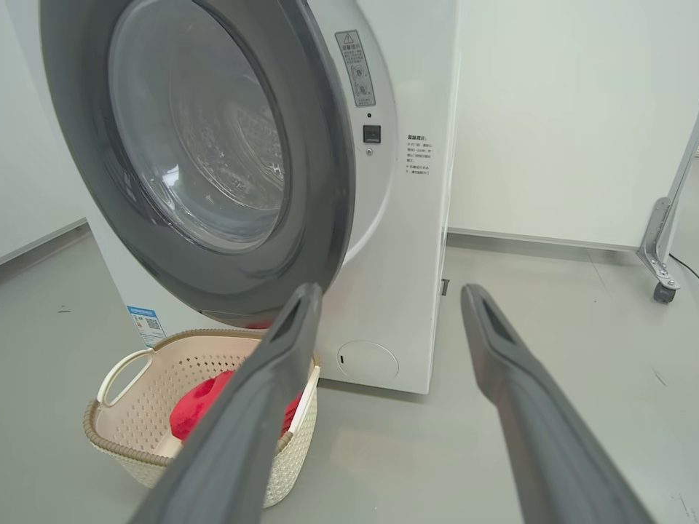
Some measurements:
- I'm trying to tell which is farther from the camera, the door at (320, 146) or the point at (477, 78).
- the point at (477, 78)
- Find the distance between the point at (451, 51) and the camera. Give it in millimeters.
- about 344 mm
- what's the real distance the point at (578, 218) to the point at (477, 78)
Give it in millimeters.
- about 481 mm
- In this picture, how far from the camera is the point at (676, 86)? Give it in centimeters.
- about 74.0 cm
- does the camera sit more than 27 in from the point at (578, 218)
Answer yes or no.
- yes
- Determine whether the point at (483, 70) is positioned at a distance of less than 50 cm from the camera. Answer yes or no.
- no
